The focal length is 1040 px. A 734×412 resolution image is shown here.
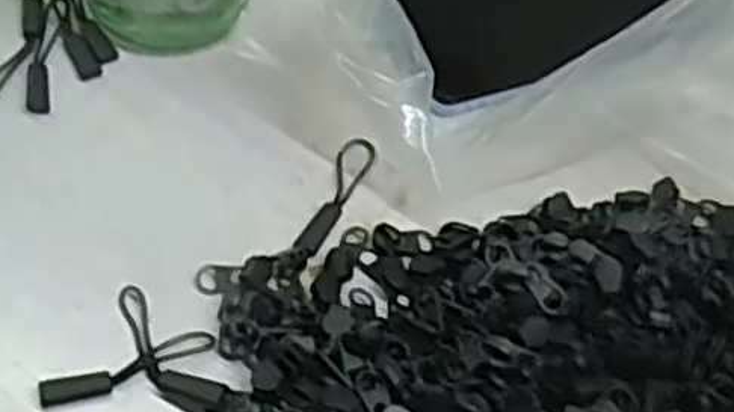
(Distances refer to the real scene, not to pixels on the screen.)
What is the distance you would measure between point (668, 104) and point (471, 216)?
0.092m

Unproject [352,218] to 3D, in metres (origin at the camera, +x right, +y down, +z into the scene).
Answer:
(-0.006, 0.005, 0.404)

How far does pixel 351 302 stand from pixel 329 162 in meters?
0.070

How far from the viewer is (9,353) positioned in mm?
355

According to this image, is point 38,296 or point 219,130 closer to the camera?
point 38,296

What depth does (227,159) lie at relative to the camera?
1.363 ft

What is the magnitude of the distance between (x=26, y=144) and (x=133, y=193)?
0.160 ft

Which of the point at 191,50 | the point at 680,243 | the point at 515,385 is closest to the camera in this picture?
the point at 515,385

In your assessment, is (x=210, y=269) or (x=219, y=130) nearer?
(x=210, y=269)

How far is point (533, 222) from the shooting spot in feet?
1.331

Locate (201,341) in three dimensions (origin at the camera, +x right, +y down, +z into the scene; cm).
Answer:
(-5.8, 4.8, 36.7)

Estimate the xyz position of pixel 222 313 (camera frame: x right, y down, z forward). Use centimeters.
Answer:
(-5.1, 3.8, 36.9)

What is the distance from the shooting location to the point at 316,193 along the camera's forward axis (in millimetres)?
411

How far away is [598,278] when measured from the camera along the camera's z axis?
380 mm

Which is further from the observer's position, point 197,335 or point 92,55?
point 92,55

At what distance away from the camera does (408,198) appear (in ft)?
1.366

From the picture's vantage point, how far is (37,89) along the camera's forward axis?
423 mm

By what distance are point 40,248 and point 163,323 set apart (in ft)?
0.184

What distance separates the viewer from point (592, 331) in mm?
373

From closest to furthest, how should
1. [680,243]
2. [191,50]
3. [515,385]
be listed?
[515,385] < [680,243] < [191,50]

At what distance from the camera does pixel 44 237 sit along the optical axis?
15.10 inches

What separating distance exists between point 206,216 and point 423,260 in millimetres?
84

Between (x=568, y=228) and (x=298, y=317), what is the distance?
0.112 meters
